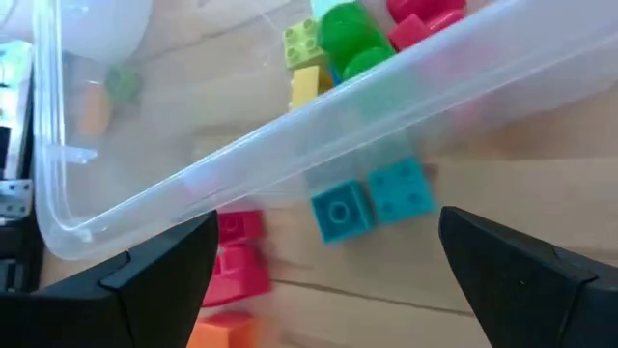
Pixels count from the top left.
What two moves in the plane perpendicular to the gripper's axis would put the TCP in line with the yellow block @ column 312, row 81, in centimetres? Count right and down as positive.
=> (-0.8, -4.0)
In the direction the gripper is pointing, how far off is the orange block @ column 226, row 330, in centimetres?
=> 7.5
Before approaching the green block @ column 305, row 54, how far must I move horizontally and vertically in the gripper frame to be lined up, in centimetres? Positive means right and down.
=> (-1.2, -5.6)
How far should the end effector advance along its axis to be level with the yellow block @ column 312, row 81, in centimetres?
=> 11.9
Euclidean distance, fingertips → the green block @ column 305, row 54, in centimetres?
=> 14.5
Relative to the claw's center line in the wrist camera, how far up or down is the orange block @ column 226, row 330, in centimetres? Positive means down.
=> +12.8
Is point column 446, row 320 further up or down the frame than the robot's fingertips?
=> down
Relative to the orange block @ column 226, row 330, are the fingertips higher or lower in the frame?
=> higher
